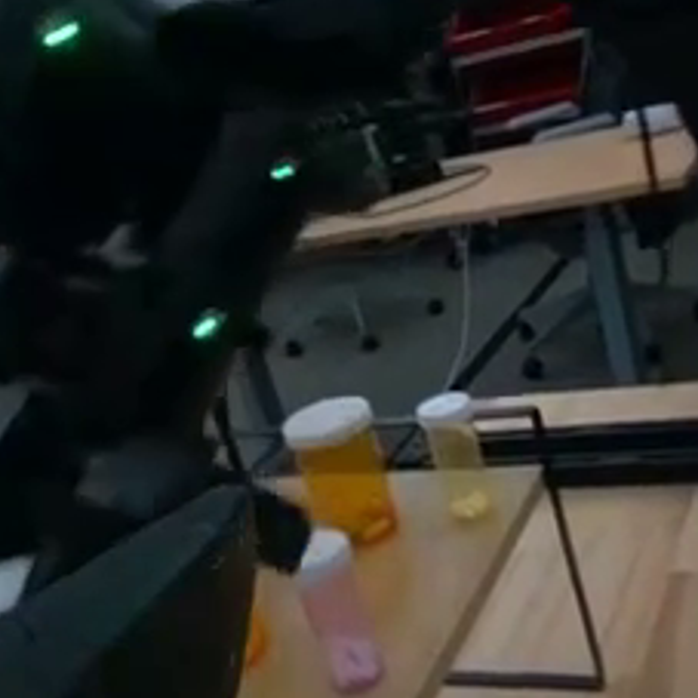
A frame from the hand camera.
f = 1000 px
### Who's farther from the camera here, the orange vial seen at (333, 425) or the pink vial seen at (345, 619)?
The orange vial

